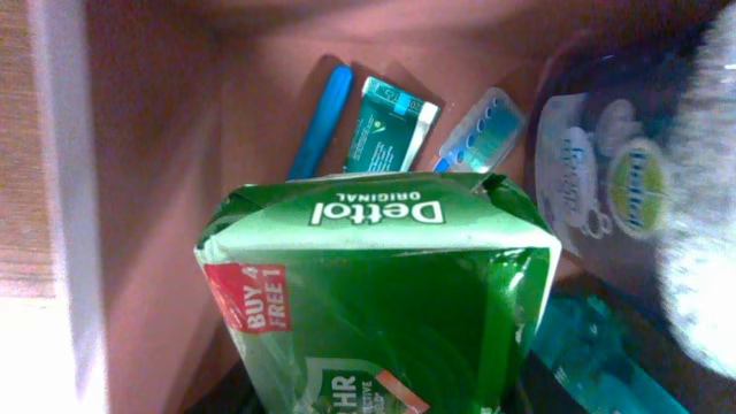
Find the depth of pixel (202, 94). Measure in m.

0.159 m

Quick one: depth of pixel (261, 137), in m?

0.179 m

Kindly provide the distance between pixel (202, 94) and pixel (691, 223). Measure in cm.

16.7 cm

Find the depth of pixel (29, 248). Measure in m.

0.201 m

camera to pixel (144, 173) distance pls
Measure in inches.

4.9 in

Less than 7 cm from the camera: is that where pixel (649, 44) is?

No

